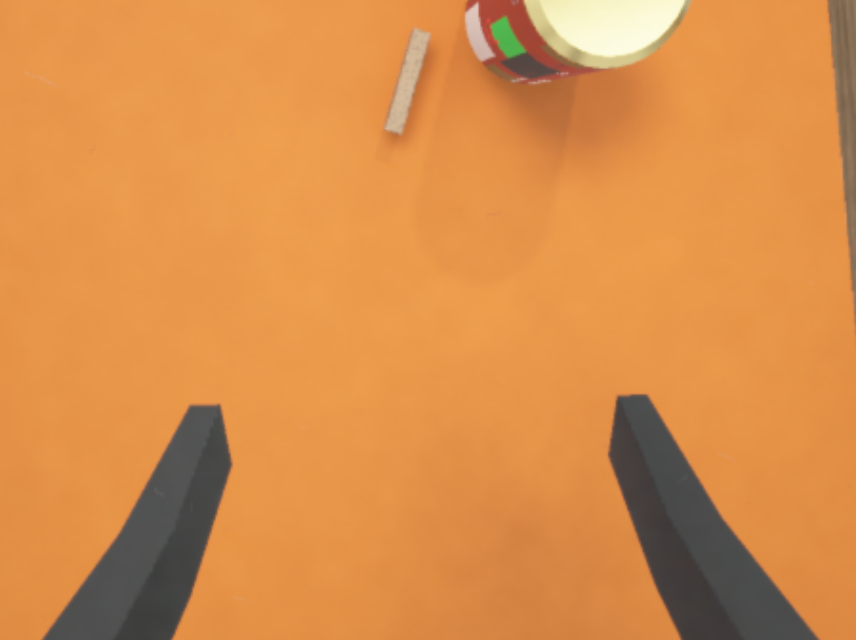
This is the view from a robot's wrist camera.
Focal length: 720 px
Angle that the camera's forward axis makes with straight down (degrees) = 17 degrees
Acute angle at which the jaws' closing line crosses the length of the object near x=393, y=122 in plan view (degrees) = 72 degrees
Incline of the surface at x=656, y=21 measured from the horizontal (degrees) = 2 degrees
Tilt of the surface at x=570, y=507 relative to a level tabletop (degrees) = 0 degrees
